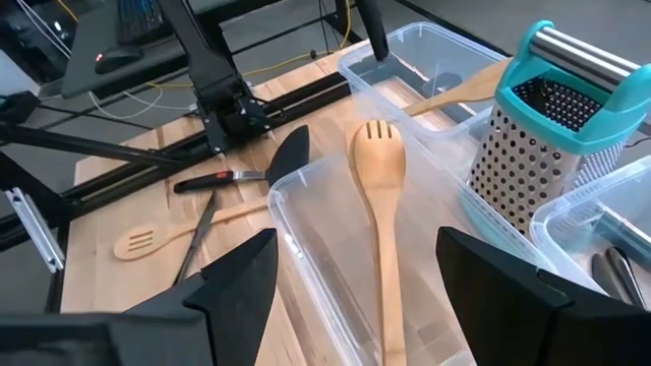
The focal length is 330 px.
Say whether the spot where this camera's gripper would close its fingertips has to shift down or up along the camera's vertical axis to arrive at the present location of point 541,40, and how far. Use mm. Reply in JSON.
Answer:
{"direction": "up", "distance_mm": 147}

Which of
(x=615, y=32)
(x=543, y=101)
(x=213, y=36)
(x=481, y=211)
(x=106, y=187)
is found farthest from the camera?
(x=615, y=32)

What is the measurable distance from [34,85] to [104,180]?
3.409 meters

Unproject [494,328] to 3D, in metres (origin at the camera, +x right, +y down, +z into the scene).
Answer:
(0.038, 0.034, 0.076)

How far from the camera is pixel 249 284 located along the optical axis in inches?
3.01

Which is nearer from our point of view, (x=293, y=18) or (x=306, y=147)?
(x=306, y=147)

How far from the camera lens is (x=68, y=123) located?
261.0 cm

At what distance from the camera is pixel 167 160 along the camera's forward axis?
0.636 metres

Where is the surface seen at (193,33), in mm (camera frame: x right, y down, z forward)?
(-234, -255, 554)

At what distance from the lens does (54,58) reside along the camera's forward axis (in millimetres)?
3080

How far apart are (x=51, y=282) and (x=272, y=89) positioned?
22.00 inches

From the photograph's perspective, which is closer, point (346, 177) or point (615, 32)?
point (346, 177)

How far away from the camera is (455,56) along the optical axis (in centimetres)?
53.2

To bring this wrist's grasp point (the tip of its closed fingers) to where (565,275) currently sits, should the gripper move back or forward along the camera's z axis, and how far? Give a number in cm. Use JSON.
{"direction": "forward", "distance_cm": 15.8}

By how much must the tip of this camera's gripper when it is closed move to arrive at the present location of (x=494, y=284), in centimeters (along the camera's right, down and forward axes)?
(2.7, 0.5, -3.5)

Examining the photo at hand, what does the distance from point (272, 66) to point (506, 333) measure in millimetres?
2752

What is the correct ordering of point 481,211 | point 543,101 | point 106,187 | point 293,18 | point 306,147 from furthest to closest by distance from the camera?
point 293,18 → point 106,187 → point 306,147 → point 543,101 → point 481,211

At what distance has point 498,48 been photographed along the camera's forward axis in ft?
6.987

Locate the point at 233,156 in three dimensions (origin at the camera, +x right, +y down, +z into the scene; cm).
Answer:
(-19.6, -5.4, 65.9)

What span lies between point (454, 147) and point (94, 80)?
0.921 m

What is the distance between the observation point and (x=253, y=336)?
3.22 inches

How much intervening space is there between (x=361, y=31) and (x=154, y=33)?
2046 millimetres

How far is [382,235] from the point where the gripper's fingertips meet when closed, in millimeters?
263

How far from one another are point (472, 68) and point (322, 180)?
310 mm

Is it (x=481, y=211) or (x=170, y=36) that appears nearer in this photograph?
(x=481, y=211)

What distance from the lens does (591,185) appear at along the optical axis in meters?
0.300

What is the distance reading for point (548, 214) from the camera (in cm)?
29.4
